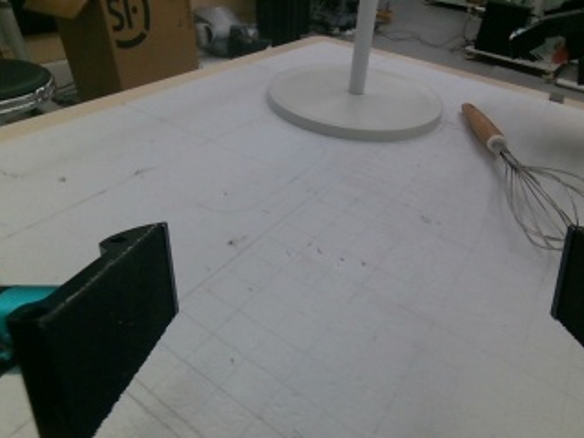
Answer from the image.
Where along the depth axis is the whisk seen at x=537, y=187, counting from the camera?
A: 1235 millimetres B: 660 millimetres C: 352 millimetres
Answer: C
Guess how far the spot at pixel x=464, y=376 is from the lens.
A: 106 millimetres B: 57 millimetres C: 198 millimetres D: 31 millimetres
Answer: C
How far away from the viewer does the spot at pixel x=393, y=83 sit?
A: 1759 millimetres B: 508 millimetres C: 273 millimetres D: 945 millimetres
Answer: B
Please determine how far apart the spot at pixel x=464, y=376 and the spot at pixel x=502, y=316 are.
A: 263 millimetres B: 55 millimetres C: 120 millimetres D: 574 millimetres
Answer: B
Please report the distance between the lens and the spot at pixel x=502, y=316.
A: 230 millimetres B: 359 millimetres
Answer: A
